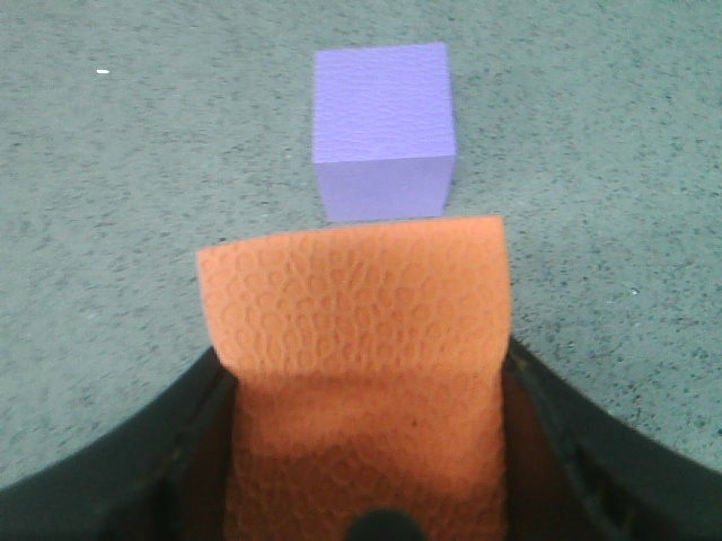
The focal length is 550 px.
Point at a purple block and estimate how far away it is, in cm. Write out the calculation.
Position in the image: (385, 141)
Edges: (313, 137), (453, 128)
Span in pixels = sqrt((453 - 313)^2 + (137 - 128)^2) = 140 px
Actual span ≈ 6.0 cm
Distance from the camera = focal length * actual span / span in pixels = 550 * 6.0 / 140 = 23.6 cm
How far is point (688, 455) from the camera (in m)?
0.236
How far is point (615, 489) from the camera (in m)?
0.068
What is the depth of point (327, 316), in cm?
10.1
